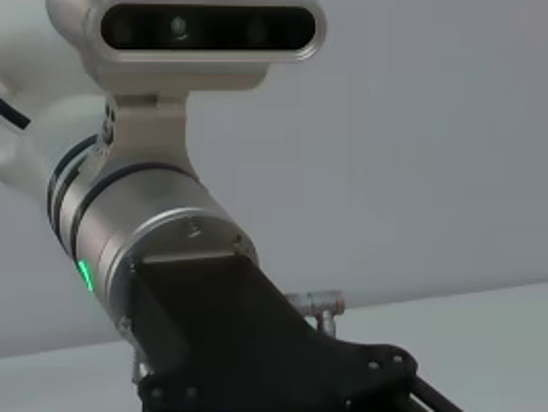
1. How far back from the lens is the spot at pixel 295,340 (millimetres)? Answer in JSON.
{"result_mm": 379}
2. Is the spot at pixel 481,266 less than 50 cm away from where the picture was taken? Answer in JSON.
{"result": false}
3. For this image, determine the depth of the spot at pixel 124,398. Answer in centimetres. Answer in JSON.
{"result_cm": 76.0}
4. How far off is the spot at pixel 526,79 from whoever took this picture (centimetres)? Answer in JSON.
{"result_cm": 89.4}
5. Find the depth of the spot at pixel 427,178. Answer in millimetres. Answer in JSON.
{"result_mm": 898}
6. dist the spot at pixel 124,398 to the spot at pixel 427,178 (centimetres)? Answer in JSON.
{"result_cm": 28.1}
